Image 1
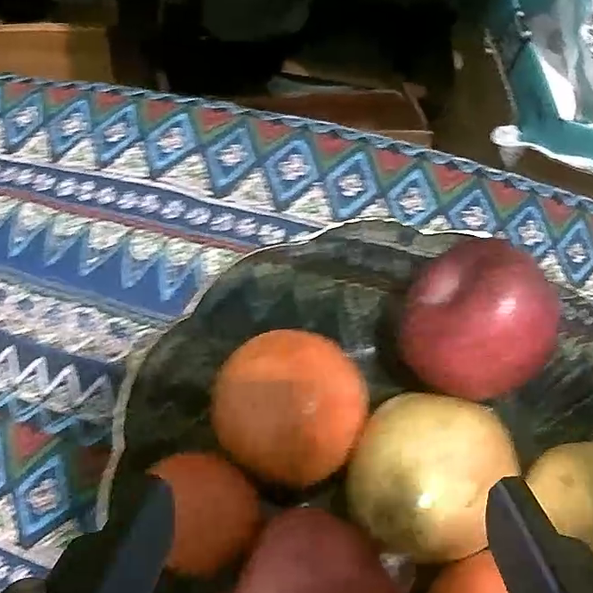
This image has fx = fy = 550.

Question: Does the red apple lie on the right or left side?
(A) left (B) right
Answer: B

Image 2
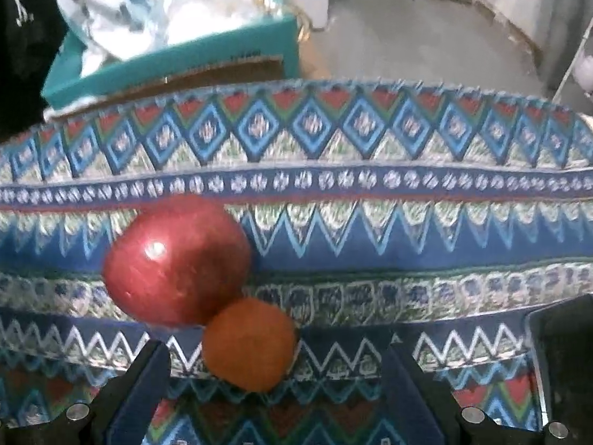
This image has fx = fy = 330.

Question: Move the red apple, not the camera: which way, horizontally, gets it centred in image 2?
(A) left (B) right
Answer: B

